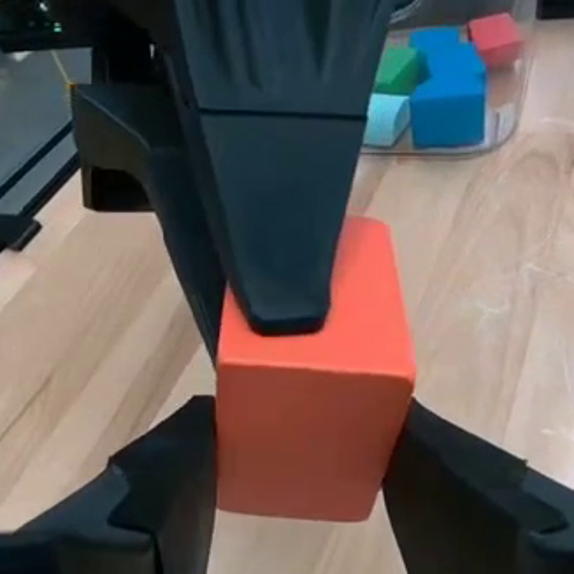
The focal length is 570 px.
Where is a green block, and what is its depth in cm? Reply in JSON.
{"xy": [401, 72], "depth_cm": 34.8}
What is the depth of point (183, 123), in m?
0.09
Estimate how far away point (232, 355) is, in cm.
8.7
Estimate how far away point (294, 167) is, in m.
0.09
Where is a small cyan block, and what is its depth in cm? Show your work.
Position in the image: (390, 111)
Opposite edges: (384, 146), (391, 95)
Apparent size = √((391 − 384)² + (146 − 95)²) = 51 px
Real size ≈ 3.0 cm
Distance = focal length × real size ÷ apparent size = 570 × 3.0 ÷ 51 = 33.5 cm
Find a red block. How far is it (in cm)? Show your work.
Position in the image: (315, 388)
Opposite edges: (216, 369), (415, 369)
Apparent size = 415 − 216 = 199 px
Real size ≈ 3.0 cm
Distance = focal length × real size ÷ apparent size = 570 × 3.0 ÷ 199 = 8.6 cm
